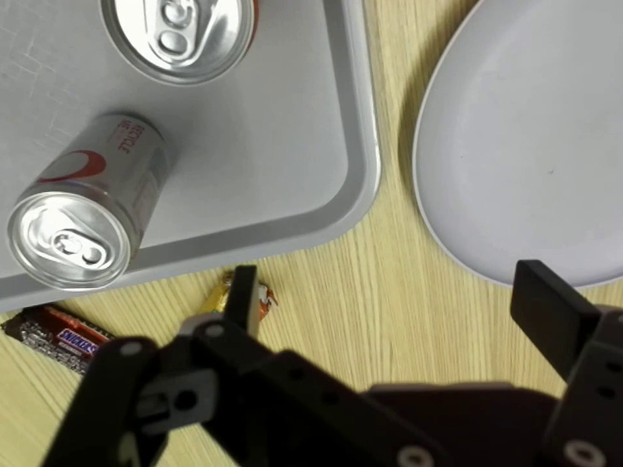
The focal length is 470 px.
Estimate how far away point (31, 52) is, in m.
0.268
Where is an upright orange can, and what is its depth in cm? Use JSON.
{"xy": [179, 39], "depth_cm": 17.7}
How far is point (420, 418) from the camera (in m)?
0.086
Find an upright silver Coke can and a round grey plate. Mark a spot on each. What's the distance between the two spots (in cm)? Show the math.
Upright silver Coke can: pixel (91, 175), depth ≈ 21.7 cm
Round grey plate: pixel (565, 130), depth ≈ 31.6 cm
Offset across the image ≈ 27.6 cm
Depth offset = 31.6 - 21.7 = 9.9 cm
Straight-line distance = √(offset across the image² + depth offset²) = √(27.6² + 9.9²) = 29.3 cm
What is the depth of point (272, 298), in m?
0.365
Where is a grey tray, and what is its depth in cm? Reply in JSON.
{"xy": [267, 161], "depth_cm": 31.4}
